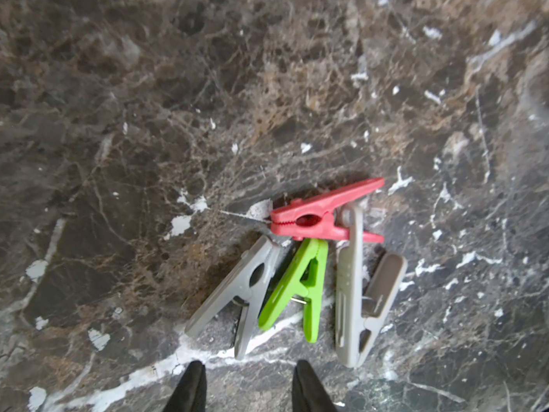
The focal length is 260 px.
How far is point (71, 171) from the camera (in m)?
0.109
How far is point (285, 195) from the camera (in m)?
0.125
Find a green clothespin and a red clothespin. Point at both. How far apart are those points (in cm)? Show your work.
Green clothespin: at (303, 289), depth: about 12.4 cm
Red clothespin: at (322, 216), depth: about 11.7 cm
Offset across the image: about 3.3 cm
Depth offset = 12.4 - 11.7 = 0.7 cm
Straight-line distance = sqrt(offset across the image^2 + depth offset^2) = sqrt(3.3^2 + 0.7^2) = 3.4 cm
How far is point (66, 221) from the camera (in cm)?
11.1
